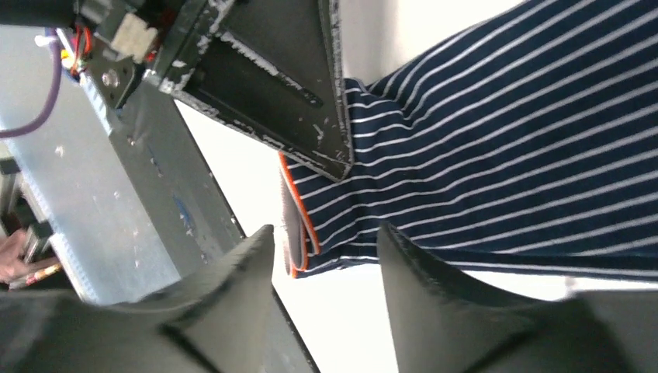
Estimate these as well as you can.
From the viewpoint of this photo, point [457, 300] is 66 mm away.
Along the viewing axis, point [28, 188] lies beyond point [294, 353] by 316 mm.
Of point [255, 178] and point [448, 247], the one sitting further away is point [255, 178].
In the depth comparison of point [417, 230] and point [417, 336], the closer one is point [417, 336].
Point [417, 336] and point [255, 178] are 167 mm apart.
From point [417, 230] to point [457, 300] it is 94 mm.
